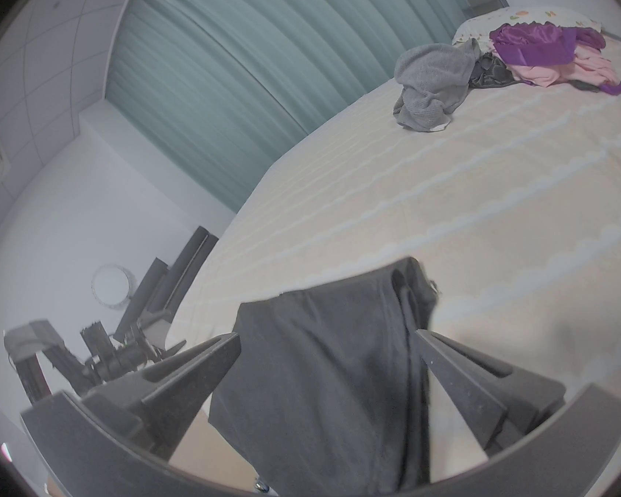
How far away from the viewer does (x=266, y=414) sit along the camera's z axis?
15.7cm

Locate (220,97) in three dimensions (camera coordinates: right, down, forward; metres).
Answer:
(-0.826, -1.329, 1.332)

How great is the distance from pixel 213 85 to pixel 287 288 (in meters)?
1.942

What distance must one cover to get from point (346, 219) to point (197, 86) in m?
2.047

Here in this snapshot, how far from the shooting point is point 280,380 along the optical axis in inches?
6.86

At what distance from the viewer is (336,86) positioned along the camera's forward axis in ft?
3.641

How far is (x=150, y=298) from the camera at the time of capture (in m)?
1.690

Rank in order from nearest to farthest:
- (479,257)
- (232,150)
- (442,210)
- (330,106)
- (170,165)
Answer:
(479,257)
(442,210)
(330,106)
(232,150)
(170,165)

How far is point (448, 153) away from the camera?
19.9cm

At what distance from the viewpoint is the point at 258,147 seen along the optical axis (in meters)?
1.705

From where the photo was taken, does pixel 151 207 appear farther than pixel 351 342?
Yes

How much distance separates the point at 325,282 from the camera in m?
0.232

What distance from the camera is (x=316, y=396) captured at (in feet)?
0.453

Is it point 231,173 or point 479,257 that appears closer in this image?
point 479,257

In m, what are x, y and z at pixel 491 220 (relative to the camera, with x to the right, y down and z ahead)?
(0.156, -0.023, 0.122)

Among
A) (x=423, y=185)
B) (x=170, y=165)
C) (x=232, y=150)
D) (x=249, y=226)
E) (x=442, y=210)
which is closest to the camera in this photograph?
(x=442, y=210)

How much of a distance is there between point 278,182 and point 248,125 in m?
1.196

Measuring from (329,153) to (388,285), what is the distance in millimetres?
510

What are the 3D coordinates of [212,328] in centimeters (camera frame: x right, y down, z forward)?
(-23.1, 18.7, 40.6)

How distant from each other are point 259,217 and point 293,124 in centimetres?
122.8

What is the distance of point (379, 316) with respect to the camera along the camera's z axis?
14.4 cm

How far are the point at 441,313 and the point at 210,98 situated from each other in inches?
84.15

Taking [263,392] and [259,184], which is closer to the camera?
[263,392]
